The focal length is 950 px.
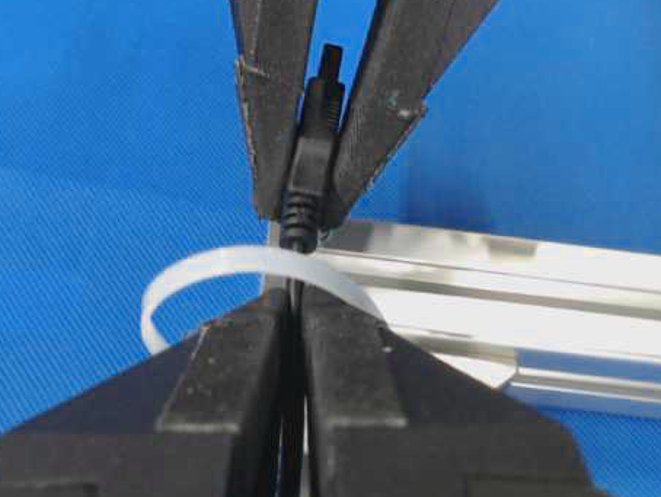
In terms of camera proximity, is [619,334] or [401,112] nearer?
[401,112]

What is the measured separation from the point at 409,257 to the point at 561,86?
105mm

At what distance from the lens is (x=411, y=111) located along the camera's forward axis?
5.90 inches

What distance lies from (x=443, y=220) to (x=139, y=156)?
0.083 metres

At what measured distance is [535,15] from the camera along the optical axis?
30.2cm

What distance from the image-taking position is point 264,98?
5.86 inches

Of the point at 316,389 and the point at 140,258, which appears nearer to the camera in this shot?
the point at 316,389

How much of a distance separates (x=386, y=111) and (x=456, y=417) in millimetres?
66

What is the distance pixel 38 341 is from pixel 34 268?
0.067 feet

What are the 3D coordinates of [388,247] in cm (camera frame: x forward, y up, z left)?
(20.9, 0.0, -1.3)

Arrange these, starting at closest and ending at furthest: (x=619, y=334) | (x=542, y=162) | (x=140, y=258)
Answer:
(x=619, y=334) < (x=140, y=258) < (x=542, y=162)

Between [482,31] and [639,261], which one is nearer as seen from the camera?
[639,261]

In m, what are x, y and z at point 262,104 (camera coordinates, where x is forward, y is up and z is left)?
(0.150, 0.023, 0.011)

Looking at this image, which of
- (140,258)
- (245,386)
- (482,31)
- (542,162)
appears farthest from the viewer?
(482,31)

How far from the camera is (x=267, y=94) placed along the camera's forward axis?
148mm

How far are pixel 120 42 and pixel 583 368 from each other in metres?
0.161

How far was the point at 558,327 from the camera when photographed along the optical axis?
20.4 cm

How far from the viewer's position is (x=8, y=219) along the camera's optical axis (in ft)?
0.782

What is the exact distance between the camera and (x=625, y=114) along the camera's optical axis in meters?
0.282

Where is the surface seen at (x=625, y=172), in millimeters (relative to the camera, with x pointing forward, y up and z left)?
(269, 21, -83)

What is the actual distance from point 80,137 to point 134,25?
0.045 m

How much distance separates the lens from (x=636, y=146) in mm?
275

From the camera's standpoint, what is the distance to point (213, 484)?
8.2 cm
